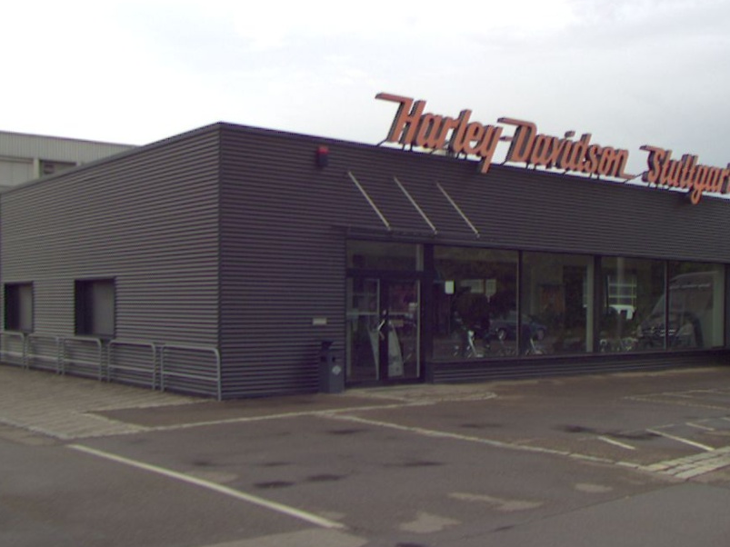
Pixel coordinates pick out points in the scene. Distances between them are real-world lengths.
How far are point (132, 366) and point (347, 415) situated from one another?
20.9 feet

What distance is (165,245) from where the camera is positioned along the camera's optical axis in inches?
625

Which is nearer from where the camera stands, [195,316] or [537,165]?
[195,316]

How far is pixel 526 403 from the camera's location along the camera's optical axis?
46.1ft

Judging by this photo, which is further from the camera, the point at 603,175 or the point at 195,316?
the point at 603,175

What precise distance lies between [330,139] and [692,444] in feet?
27.2

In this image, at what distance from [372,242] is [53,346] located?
757 centimetres

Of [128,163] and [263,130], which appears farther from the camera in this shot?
[128,163]

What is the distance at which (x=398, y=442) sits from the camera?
9866mm

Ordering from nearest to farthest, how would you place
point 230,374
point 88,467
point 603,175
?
point 88,467 → point 230,374 → point 603,175

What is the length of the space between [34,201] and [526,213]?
1140 cm

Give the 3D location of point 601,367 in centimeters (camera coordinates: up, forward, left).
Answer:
(-210, 2094, -539)

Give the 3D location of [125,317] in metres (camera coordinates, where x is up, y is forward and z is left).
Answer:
(-0.82, 17.07, 4.60)

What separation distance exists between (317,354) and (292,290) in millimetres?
1183

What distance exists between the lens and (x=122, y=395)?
14879 mm

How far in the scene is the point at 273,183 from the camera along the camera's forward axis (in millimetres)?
15133

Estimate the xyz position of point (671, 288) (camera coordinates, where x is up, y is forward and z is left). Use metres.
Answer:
(-0.37, 23.21, -7.68)

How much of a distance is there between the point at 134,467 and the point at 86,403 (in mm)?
5966

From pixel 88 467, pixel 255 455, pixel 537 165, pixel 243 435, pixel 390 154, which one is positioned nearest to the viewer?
pixel 88 467

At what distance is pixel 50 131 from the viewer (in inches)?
2000

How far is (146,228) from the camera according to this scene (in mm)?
16501

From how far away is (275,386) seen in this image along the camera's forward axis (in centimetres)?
1504

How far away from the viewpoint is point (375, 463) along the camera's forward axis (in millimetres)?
8497
